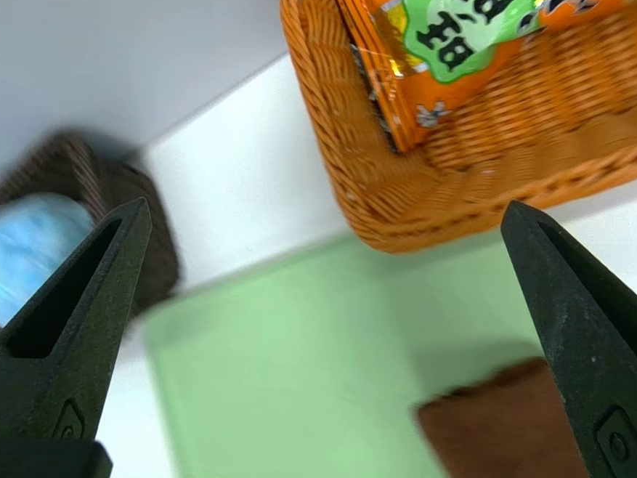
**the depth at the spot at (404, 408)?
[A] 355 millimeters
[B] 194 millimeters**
[A] 355 millimeters

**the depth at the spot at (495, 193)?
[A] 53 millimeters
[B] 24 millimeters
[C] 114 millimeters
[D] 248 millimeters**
[D] 248 millimeters

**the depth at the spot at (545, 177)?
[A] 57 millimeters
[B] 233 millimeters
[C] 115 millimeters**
[B] 233 millimeters

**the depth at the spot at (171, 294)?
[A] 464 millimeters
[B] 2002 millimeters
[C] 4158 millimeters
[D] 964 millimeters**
[A] 464 millimeters

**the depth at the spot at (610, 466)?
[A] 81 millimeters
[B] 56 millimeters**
[A] 81 millimeters

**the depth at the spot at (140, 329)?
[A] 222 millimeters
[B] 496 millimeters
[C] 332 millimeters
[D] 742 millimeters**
[B] 496 millimeters

